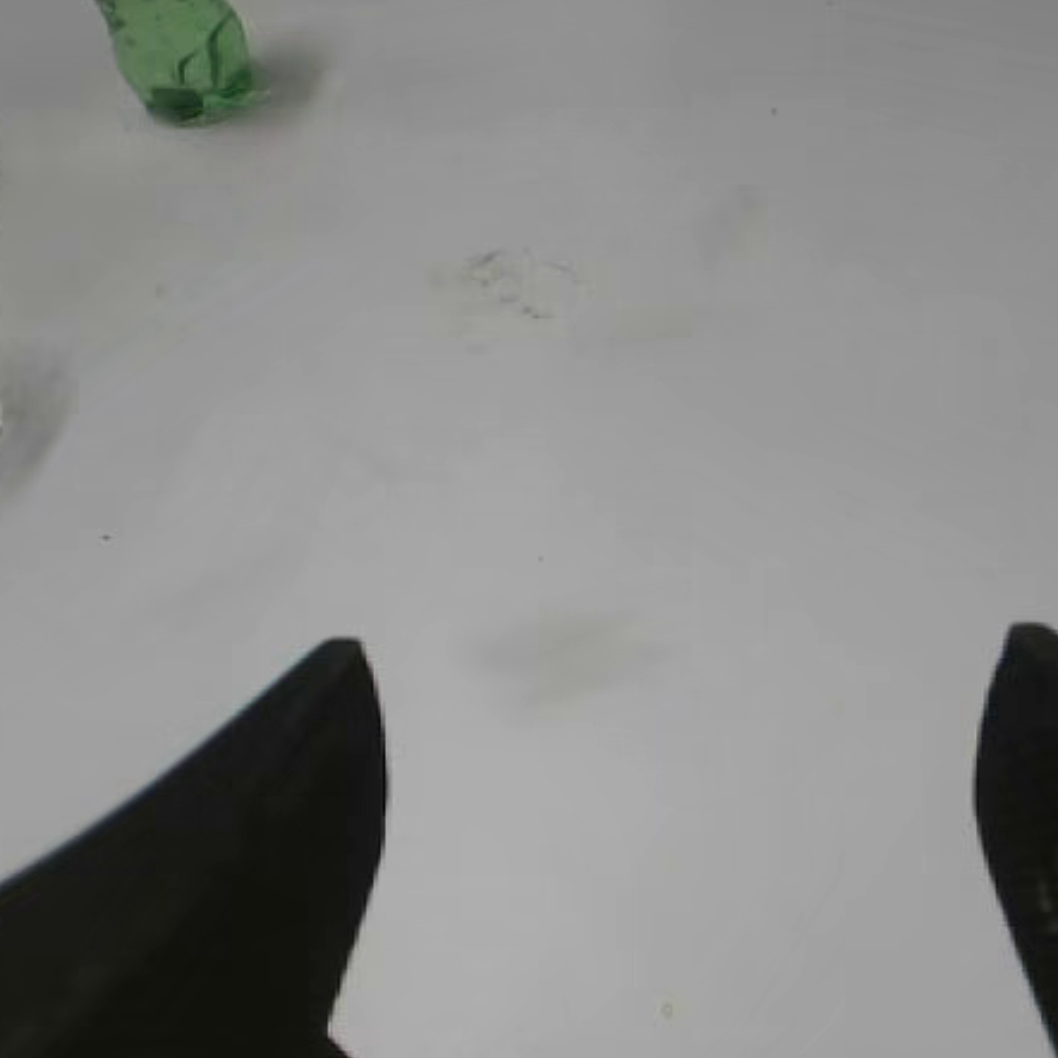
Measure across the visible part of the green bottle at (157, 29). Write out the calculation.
Physical span ≈ 5.4 cm
Edges: (116, 48), (225, 0)
Span in pixels = sqrt((225 - 116)^2 + (48 - 0)^2) = 119 px
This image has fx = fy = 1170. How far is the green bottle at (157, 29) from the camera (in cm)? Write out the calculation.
Distance from the camera = focal length * physical span / span in pixels = 1170 * 5.4 / 119 = 53.1 cm
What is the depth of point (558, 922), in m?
0.325
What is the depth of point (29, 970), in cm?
6.5
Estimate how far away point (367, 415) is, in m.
0.445
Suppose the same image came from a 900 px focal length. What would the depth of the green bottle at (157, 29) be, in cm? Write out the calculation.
Distance from the camera = focal length * physical span / span in pixels = 900 * 5.4 / 119 = 40.8 cm
